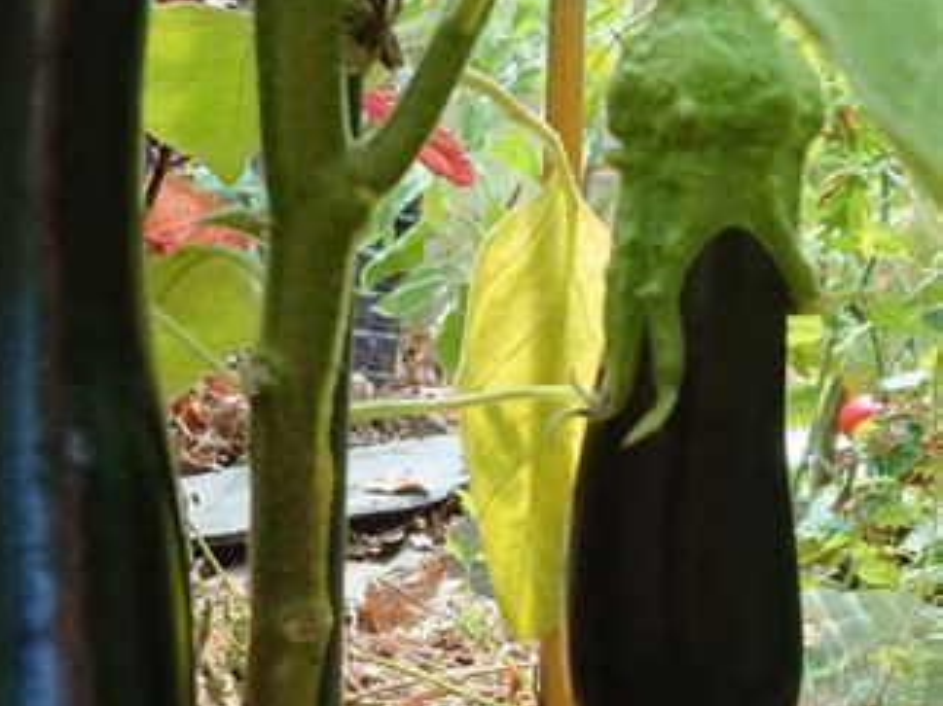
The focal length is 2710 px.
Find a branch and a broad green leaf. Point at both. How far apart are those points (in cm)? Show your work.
Branch: pixel (477, 7), depth: about 72.0 cm
Broad green leaf: pixel (529, 351), depth: about 94.8 cm
Difference across the image: about 9.2 cm
Depth difference = 94.8 - 72.0 = 22.8 cm
Straight-line distance = sqrt(difference across the image^2 + depth difference^2) = sqrt(9.2^2 + 22.8^2) = 24.6 cm
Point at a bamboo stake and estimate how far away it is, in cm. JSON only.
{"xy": [553, 666], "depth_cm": 95.6}
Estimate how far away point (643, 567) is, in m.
0.779
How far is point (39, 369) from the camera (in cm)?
67.0
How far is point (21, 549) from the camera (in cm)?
65.7
